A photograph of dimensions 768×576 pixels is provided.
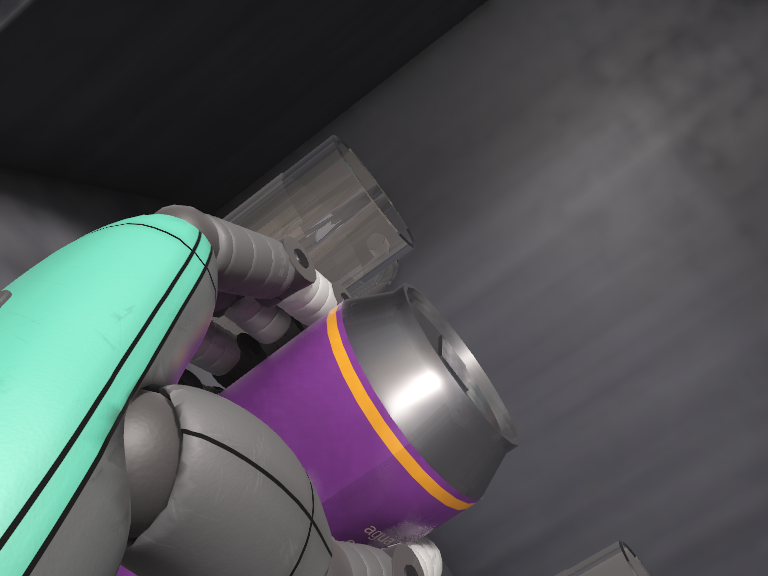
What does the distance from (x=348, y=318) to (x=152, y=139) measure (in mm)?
237

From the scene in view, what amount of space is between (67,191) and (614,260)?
0.344 m

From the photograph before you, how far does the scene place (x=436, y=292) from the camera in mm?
467

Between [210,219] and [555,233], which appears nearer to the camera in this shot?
[210,219]

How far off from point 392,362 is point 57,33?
0.631 feet

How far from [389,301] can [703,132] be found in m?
0.354

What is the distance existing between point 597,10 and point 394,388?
1.281ft

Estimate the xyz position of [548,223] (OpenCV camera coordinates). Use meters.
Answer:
(0.116, -0.046, 0.450)

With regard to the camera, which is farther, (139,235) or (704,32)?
(704,32)

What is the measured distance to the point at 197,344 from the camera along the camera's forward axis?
0.391 ft

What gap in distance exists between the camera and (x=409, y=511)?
154mm

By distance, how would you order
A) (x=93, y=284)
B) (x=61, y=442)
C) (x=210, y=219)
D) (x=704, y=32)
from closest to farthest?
(x=61, y=442)
(x=93, y=284)
(x=210, y=219)
(x=704, y=32)

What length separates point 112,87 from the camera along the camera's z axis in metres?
0.289

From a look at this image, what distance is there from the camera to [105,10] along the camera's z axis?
24.5 cm

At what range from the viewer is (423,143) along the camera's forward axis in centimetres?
46.7

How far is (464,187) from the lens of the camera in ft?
1.513

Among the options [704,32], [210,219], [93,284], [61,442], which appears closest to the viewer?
[61,442]

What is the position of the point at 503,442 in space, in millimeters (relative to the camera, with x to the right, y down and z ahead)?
(30, 38, 158)

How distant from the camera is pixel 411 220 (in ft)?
1.541

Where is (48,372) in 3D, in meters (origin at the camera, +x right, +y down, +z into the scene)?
(-0.045, 0.011, 0.085)

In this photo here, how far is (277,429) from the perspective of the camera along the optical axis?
15.5 centimetres

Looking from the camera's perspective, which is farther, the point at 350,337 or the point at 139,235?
the point at 350,337

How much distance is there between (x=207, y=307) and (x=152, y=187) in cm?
30.7
